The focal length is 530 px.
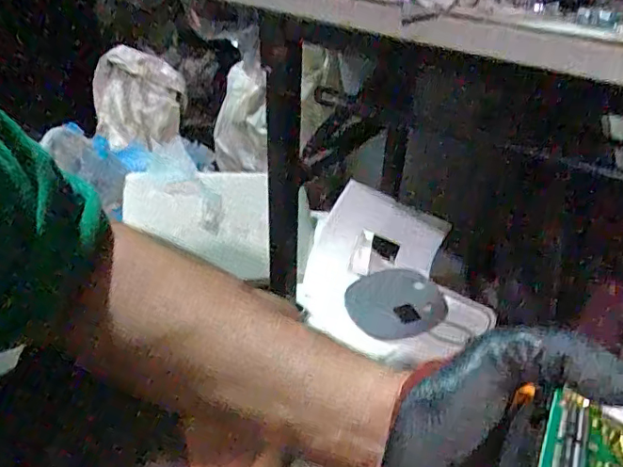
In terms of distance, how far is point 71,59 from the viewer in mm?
1231

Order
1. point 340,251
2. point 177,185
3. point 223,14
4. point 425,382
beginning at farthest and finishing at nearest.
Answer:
point 340,251
point 177,185
point 223,14
point 425,382

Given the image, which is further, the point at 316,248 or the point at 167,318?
the point at 316,248

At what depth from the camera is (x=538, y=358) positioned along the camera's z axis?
0.241 meters

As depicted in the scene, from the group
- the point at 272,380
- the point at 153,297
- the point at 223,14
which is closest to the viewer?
the point at 272,380

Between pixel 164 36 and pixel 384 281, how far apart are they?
4.608 feet

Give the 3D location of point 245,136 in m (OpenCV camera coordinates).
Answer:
(-0.136, -0.200, 1.087)

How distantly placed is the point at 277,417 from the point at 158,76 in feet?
3.718

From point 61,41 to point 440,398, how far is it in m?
1.258

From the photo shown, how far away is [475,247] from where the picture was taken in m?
0.972

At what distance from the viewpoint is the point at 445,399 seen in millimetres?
251

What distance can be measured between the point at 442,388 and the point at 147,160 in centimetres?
78.8

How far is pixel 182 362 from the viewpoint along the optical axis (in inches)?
12.16

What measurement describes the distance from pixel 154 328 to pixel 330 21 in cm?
33.2

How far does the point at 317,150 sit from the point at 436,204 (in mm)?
287

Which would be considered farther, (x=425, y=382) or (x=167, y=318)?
(x=167, y=318)

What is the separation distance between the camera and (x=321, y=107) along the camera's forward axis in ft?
2.150

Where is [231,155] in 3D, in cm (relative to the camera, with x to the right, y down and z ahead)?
(-18.5, -17.8, 121.7)

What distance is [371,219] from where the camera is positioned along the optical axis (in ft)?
3.306

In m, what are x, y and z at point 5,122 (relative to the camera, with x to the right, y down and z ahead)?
(-0.172, -0.062, 0.298)

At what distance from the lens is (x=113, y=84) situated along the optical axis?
1.250 metres

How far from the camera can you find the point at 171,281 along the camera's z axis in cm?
33.3

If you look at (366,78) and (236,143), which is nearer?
(366,78)
